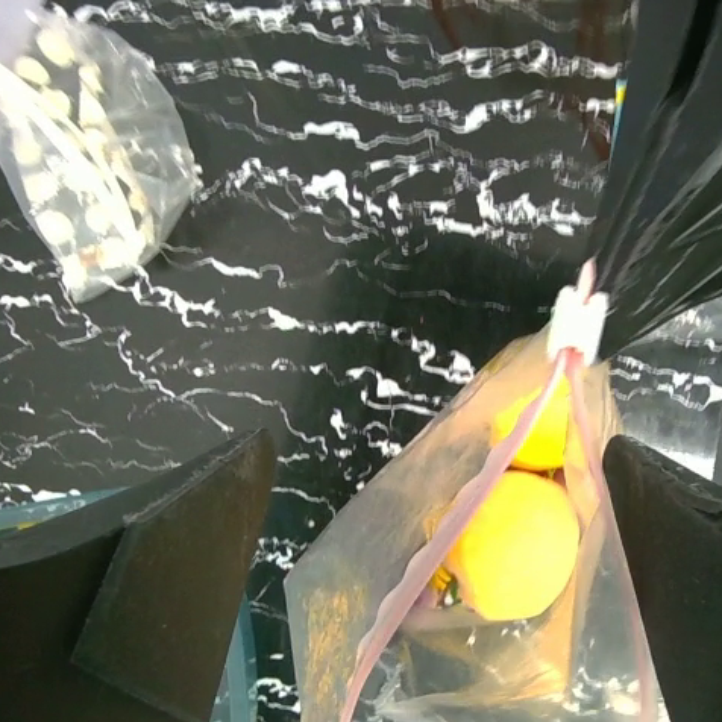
Operator: which direction should the gripper slide sideways so it gets closer to the lemon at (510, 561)?
A) right
B) left
Robot: A
Operator: If the camera stays put, does the white slider need to go right or left to end up horizontally centred?
A) right
B) left
Robot: B
Operator: Toward the lemon: does the white slider go closer to the camera or farther from the camera?
A) closer
B) farther
Robot: B
